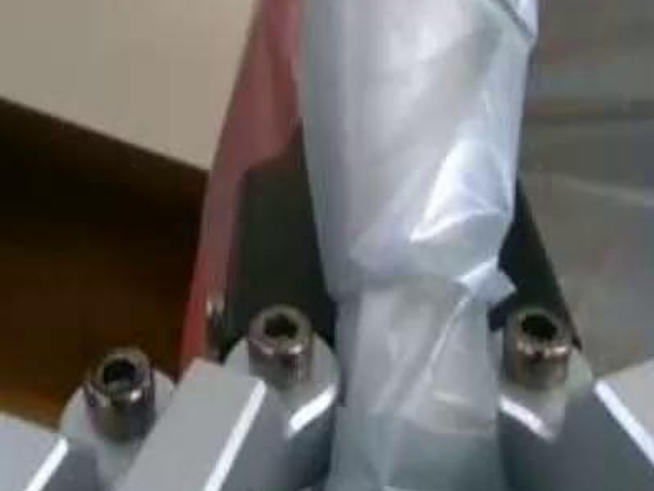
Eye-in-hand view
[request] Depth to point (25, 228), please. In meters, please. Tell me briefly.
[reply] About 0.592 metres.
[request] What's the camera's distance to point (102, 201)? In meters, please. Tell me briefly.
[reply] Its depth is about 0.647 metres.
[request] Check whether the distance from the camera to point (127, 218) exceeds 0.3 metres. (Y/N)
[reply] Y
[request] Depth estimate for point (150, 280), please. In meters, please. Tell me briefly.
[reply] Roughly 0.616 metres.
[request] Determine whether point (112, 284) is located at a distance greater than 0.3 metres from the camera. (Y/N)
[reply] Y
